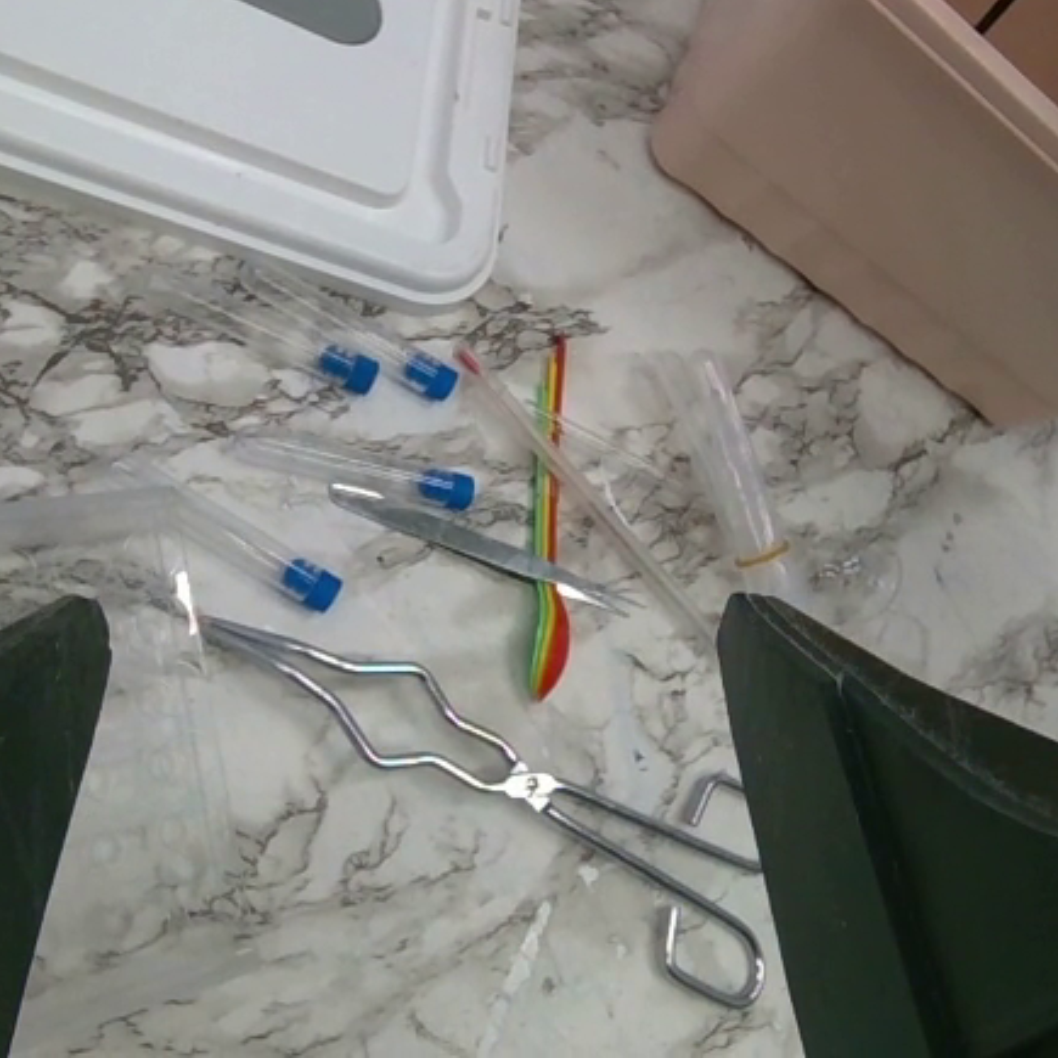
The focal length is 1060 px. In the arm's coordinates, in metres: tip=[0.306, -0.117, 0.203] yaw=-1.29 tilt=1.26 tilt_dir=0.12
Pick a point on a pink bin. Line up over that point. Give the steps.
Pink bin: at (871, 132)
Going straight down, the gripper lands at: (153, 754)
Offset right in the image ~ 0.218 m
Offset up in the image ~ 0.222 m
Image right, in the arm's axes = (cos(yaw), sin(yaw)) = (cos(-1.29), sin(-1.29)) = (0.277, -0.961)
Image up, in the arm's axes = (-sin(yaw), cos(yaw)) = (0.961, 0.277)
Move = offset right * image right + offset up * image up = 0.218 * (0.277, -0.961) + 0.222 * (0.961, 0.277) = (0.274, -0.148) m
New position = tip + move = (0.306, -0.117) + (0.274, -0.148) = (0.580, -0.265) m
Length of the move = sqrt(0.274**2 + (-0.148)**2) = 0.311 m
Lined up before the move (within 0.02 m)? 0.311 >= 0.02, so no
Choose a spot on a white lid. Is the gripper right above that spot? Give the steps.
White lid: at (227, 62)
Going straight down, the gripper lands at: (153, 754)
Offset right in the image ~ -0.001 m
Offset up in the image ~ 0.234 m
Image right, in the arm's axes = (cos(yaw), sin(yaw)) = (cos(-1.29), sin(-1.29)) = (0.277, -0.961)
Image up, in the arm's axes = (-sin(yaw), cos(yaw)) = (0.961, 0.277)
Move = offset right * image right + offset up * image up = -0.001 * (0.277, -0.961) + 0.234 * (0.961, 0.277) = (0.225, 0.066) m
New position = tip + move = (0.306, -0.117) + (0.225, 0.066) = (0.531, -0.051) m
Length of the move = sqrt(0.225**2 + 0.066**2) = 0.234 m
Lined up (within 0.02 m)? 0.234 >= 0.02, so no
